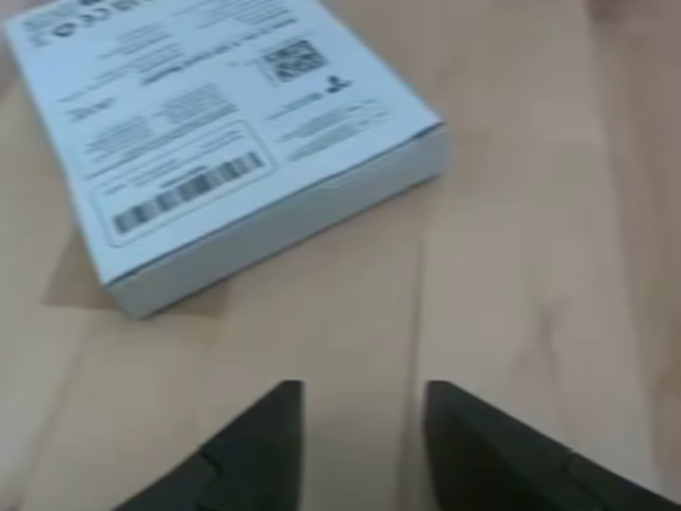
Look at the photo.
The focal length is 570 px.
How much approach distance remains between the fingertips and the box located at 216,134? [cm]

4.2

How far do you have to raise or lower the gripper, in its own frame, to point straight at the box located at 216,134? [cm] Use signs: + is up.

+4.6

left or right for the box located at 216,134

left

